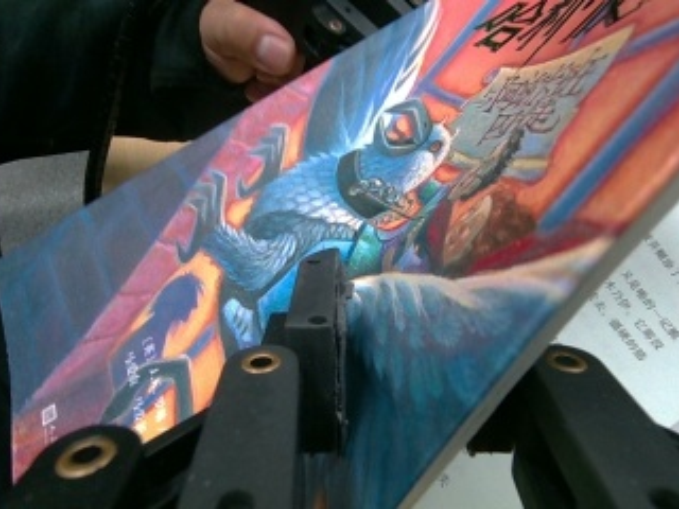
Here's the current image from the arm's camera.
is the cover at column 219, row 244 nearer to camera compared to the surface at column 565, row 83
Format: JSON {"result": false}
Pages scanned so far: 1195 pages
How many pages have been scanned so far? So far, 1195 pages have been scanned.
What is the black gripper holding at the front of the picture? A colourful illustrated book
Does the surface at column 380, row 334 or the surface at column 151, row 327 sit farther from the camera? Format: JSON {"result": "surface at column 151, row 327"}
In this picture, how far from the camera is the surface at column 71, row 306? (in inches) Format: JSON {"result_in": 5.7}
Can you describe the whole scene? A black gripper is close to a brightly illustrated book with a blue winged creature on its cover. A person in dark clothing is behind it with a hand showing, and pages printed with Chinese text are visible on the right.
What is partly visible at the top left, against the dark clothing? A person's hand
What distance separates the surface at column 438, row 151 from the camera? (in inches) Format: JSON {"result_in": 3.6}
